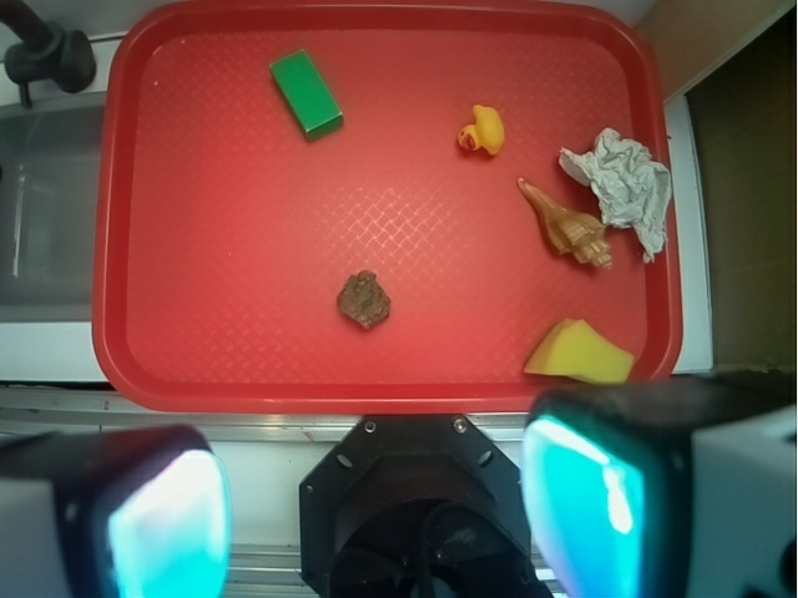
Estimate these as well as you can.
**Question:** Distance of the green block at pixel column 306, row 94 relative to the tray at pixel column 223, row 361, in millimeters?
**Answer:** 202 mm

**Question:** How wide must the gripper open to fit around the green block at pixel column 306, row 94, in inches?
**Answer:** 1.2 in

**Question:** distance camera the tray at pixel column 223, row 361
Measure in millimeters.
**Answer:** 289 mm

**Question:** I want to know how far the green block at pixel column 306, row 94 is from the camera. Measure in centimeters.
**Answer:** 29.4 cm

